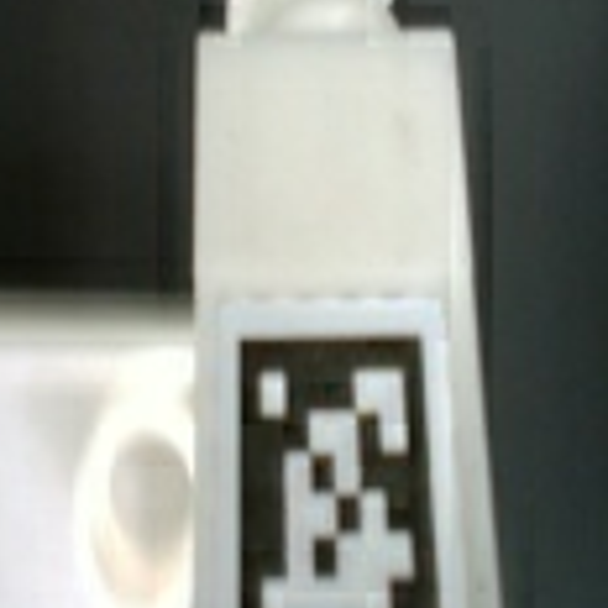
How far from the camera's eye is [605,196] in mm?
232

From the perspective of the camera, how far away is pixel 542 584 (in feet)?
0.791

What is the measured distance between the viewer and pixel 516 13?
22.4 centimetres

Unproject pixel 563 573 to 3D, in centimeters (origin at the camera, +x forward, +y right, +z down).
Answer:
(24.2, 7.5, 4.4)

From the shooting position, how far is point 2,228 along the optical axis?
21.0 cm

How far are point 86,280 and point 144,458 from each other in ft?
0.101

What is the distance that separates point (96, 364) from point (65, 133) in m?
0.035

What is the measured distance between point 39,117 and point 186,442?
61 mm

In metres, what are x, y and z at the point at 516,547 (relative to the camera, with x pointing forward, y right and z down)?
(0.238, 0.061, 0.039)

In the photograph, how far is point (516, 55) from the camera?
0.737 feet

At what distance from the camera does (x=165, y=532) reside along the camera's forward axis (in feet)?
0.734

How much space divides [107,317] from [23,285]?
2.2 centimetres

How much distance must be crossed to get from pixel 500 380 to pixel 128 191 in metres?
0.106

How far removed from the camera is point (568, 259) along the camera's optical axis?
0.762ft

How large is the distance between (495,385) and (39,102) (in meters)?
0.130

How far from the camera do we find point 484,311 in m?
0.230

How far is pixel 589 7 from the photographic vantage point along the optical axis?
226 millimetres

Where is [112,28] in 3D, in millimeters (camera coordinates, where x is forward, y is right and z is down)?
(209, -49, -39)
